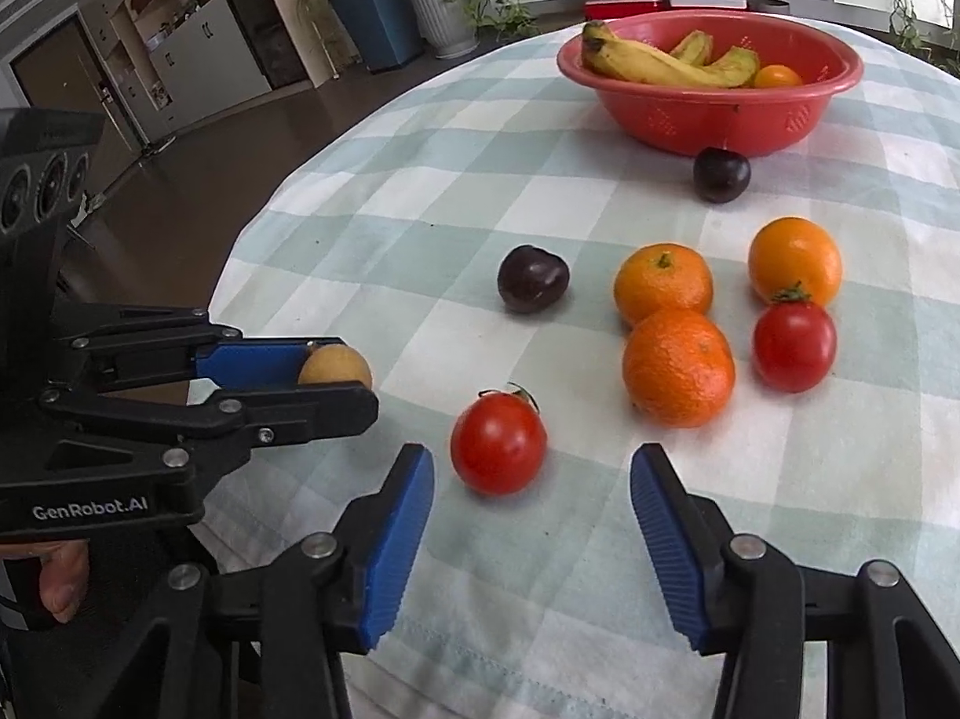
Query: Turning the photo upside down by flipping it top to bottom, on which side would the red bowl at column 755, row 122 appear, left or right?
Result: right
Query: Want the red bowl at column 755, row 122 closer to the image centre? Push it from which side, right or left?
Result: right
